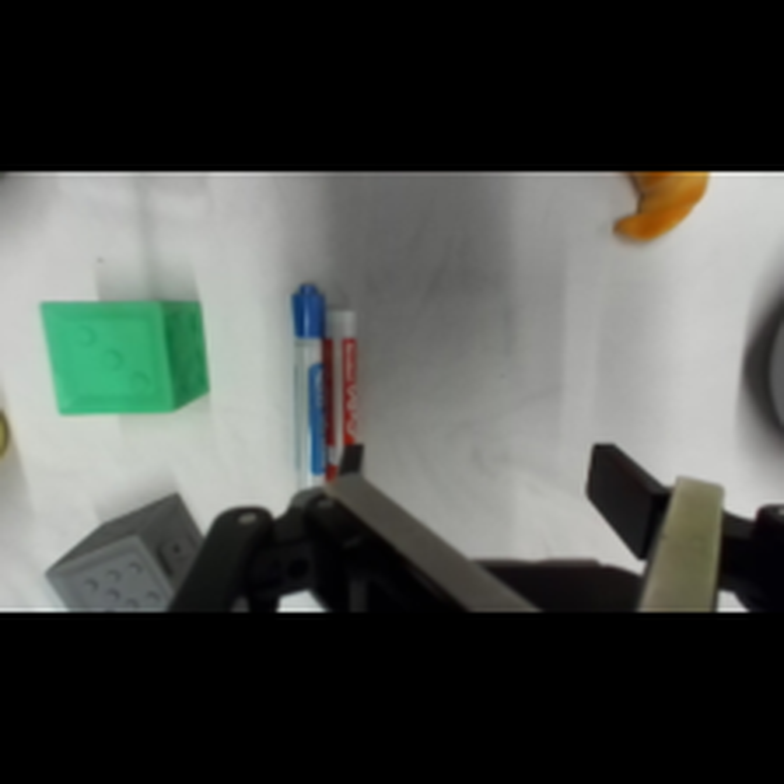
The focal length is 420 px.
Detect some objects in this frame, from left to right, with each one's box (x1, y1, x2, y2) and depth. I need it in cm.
- green block: [42, 301, 210, 416]; 20.6 cm
- gray block: [46, 497, 203, 612]; 22.9 cm
- blue marker: [294, 287, 326, 490]; 24.5 cm
- red marker: [326, 312, 360, 480]; 25.3 cm
- orange curved object: [616, 172, 710, 242]; 25.0 cm

